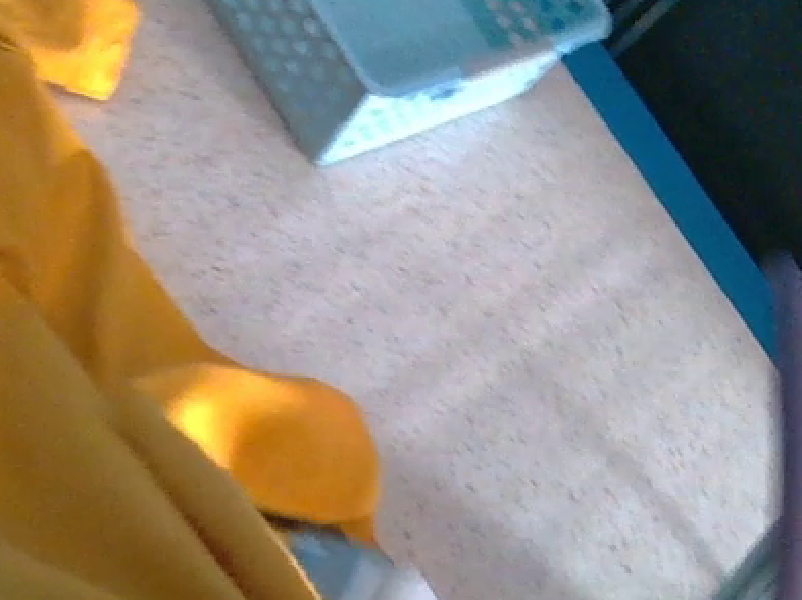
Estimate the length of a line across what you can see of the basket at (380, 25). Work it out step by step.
Physical span ≈ 22.7 cm
Edges: (233, 37), (603, 37)
Span in the image = 603 - 233 = 370 px
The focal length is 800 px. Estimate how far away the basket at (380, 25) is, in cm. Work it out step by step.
Distance = focal length · physical span / span in the image = 800 · 22.7 / 370 = 49.1 cm
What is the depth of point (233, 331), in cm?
41.7
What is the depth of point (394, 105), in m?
0.429
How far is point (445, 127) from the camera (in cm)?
52.5
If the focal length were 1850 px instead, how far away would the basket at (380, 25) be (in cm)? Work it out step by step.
Distance = focal length · physical span / span in the image = 1850 · 22.7 / 370 = 113.5 cm
